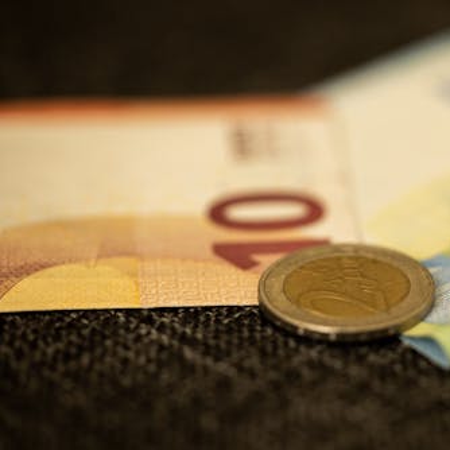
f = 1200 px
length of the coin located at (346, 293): 2.6 cm.
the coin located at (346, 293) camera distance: 17.6 cm.
